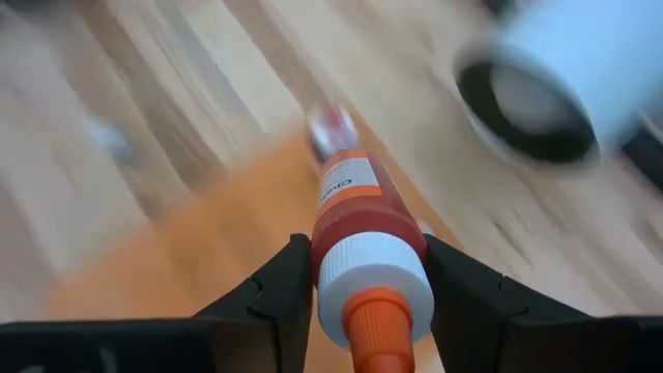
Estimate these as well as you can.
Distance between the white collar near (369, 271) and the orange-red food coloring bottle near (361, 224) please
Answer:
0.6 in
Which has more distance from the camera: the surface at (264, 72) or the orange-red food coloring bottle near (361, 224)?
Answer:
The surface at (264, 72)
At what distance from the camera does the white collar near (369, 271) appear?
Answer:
3.0 in
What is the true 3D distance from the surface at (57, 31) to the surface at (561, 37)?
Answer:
17.9 in
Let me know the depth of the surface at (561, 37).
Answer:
7.2 in
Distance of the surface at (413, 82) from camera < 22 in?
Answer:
Yes
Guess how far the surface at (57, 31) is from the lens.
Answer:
13.8 in
